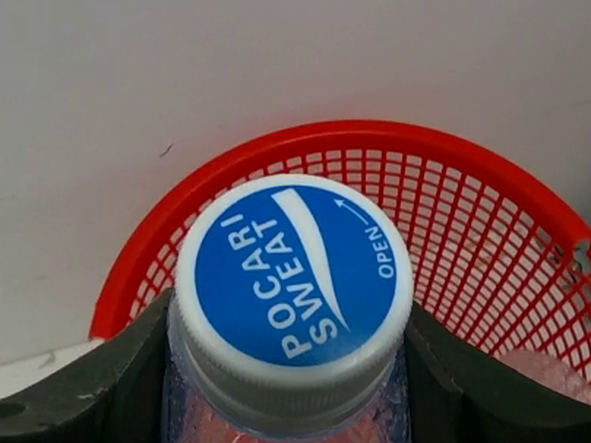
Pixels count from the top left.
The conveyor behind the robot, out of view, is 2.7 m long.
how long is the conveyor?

The conveyor is 2.7 m long.

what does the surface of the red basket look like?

It has a grid of small holes, like a mesh.

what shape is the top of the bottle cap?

The top of the cap is round.

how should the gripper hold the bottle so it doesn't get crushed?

Grip gently, avoid over-squeezing.

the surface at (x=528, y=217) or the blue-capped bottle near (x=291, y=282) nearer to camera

the blue-capped bottle near (x=291, y=282)

